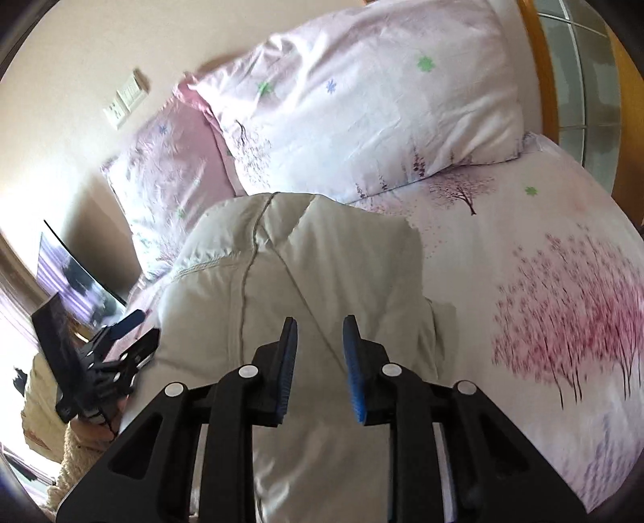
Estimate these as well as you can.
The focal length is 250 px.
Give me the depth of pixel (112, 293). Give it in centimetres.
Around 78.9 centimetres.
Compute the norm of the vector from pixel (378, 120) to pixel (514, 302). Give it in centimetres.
~27.5 centimetres
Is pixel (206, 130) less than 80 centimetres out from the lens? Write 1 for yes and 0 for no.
1
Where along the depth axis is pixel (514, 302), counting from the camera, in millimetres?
Estimated at 184 millimetres.
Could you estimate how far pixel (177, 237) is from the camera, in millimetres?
About 501 millimetres from the camera.
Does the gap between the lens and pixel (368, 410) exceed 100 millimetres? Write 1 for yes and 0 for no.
0
